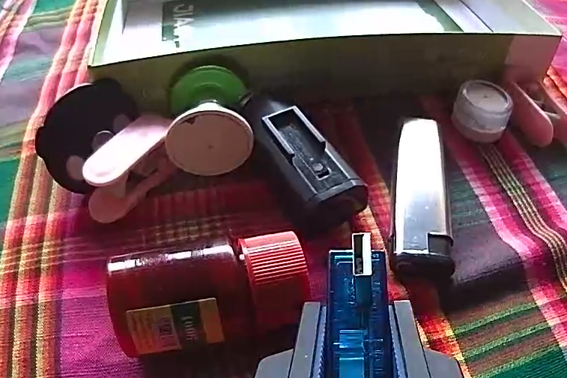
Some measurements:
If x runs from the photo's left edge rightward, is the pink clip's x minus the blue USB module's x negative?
Yes

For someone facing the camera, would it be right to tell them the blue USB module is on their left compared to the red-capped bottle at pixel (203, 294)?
Yes

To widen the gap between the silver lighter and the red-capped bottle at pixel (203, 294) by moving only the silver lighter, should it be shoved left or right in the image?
Right

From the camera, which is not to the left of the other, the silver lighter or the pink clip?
The silver lighter

